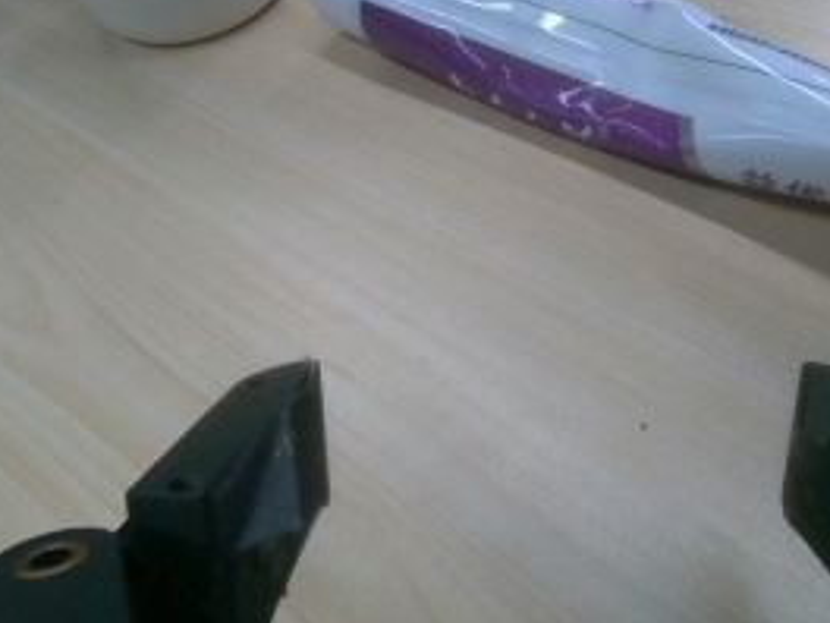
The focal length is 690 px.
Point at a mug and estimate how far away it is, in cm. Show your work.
Pixel: (161, 11)
Edges: (92, 11), (259, 11)
Size in pixels = 259 - 92 = 167 px
Actual size: about 5.3 cm
Depth = focal length * actual size / size in pixels = 690 * 5.3 / 167 = 21.9 cm
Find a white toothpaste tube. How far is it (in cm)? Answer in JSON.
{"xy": [611, 64], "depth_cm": 16.8}
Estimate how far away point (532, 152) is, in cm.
18.5
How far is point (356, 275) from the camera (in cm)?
16.9
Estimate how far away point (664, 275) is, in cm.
16.0
